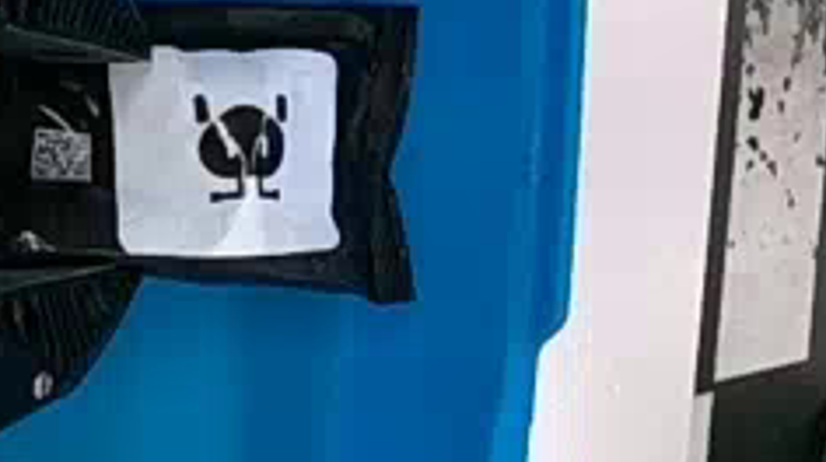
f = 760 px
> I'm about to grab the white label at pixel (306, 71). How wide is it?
60 mm.
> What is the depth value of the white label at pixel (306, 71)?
213 mm.
